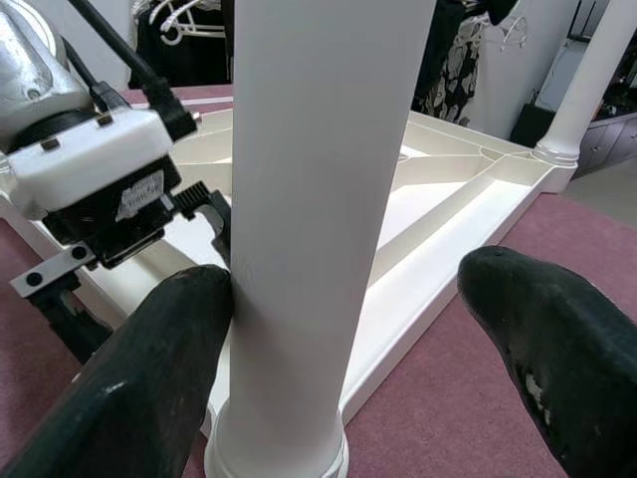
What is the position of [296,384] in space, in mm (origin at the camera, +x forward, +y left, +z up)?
(98, 6, -37)

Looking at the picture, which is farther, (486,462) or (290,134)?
(486,462)

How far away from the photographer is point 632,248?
1.434 feet

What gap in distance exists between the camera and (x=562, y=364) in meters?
0.07

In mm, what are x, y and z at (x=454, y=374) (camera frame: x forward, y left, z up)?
(241, -81, -85)

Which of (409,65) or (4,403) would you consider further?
(4,403)

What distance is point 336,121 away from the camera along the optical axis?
72mm

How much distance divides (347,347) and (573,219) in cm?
48.4

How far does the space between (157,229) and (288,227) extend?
116 mm

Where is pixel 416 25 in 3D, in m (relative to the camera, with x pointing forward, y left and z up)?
(0.069, -0.017, 0.036)

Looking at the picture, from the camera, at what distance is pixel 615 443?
0.187 ft

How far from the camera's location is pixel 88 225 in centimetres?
14.4

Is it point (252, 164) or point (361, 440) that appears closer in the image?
point (252, 164)

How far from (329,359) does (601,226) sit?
1.649 feet

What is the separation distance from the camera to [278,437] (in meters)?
0.11

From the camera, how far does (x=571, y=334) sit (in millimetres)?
64

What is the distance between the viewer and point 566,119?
1.643ft

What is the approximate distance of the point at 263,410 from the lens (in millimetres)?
103

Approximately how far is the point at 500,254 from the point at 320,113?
0.05m

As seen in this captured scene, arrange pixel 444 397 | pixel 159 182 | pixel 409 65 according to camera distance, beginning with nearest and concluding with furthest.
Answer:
pixel 409 65
pixel 159 182
pixel 444 397

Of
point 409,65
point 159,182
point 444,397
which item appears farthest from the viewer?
point 444,397
